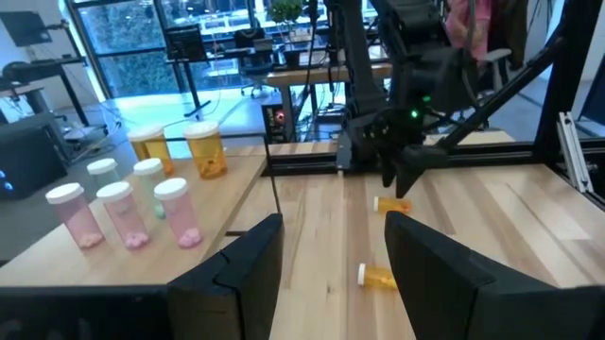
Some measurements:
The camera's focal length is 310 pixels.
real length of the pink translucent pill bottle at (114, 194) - 6 cm.
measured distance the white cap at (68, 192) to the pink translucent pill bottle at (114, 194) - 5 cm.
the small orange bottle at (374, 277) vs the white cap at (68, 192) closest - The white cap.
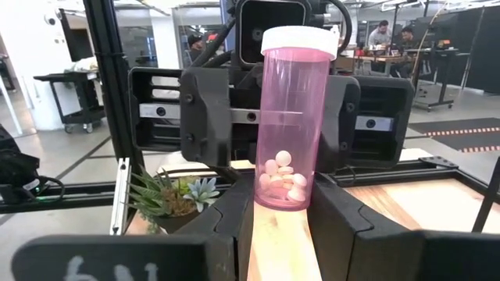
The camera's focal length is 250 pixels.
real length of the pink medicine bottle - 6 cm.
